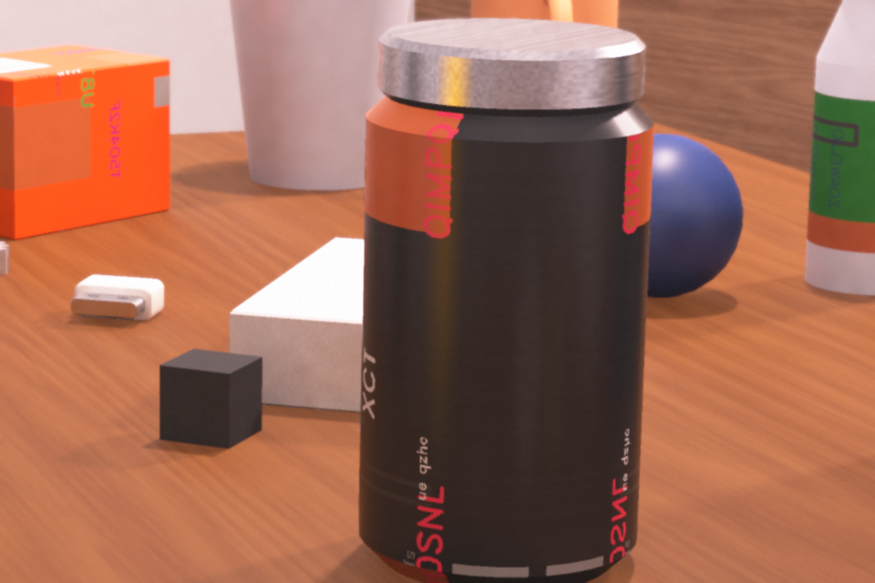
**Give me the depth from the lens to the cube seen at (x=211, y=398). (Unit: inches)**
29.8 inches

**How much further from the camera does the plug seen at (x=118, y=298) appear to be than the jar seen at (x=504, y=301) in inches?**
10.9 inches

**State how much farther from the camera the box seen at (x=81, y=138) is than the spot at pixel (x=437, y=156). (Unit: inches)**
16.7 inches

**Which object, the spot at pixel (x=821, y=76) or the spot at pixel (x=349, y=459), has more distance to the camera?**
the spot at pixel (x=821, y=76)

